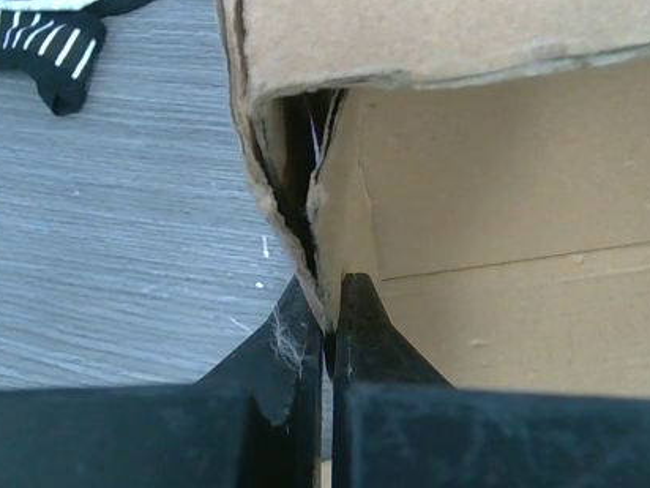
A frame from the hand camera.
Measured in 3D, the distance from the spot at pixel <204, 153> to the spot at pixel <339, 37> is 0.233 m.
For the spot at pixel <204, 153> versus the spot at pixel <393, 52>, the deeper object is the spot at pixel <204, 153>.
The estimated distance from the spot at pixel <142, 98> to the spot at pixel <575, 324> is 0.225 m.
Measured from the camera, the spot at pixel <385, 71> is 0.070 m away.
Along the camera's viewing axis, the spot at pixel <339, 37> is 0.072 m out.
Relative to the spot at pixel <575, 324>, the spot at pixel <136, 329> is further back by 0.054 m.
